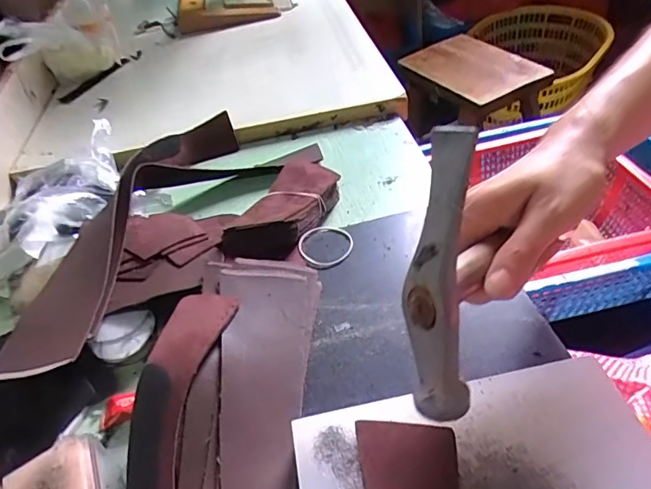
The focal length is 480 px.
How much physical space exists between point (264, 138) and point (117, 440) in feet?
1.350

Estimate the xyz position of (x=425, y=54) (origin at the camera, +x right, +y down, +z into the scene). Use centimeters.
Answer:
(28.4, -54.3, 137.4)

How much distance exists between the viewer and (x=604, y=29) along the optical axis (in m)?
1.964

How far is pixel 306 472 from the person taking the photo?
0.278 meters

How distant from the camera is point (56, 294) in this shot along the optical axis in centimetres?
43.6

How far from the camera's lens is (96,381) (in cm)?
39.4

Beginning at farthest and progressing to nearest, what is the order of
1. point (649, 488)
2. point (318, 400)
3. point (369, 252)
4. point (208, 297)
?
point (369, 252) > point (208, 297) > point (318, 400) > point (649, 488)

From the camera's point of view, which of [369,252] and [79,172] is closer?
[369,252]

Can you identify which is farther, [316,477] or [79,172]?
[79,172]

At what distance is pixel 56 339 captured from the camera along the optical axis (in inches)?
15.53

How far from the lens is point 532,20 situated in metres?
2.038

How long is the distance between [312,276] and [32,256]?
27.9cm

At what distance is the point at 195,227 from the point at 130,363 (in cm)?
15.0

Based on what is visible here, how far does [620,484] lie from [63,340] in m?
0.396

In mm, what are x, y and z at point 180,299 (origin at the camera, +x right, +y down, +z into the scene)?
(-122, 46, 406)

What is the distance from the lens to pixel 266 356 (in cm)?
36.3

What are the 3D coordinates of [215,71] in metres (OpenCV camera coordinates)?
(-0.207, -0.326, 0.907)

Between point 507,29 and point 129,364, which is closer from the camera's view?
point 129,364

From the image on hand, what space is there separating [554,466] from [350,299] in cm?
19.1

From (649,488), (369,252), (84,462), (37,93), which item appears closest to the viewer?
(649,488)

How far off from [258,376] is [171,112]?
0.652 m

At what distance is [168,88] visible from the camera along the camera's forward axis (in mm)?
833

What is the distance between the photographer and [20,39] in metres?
0.674
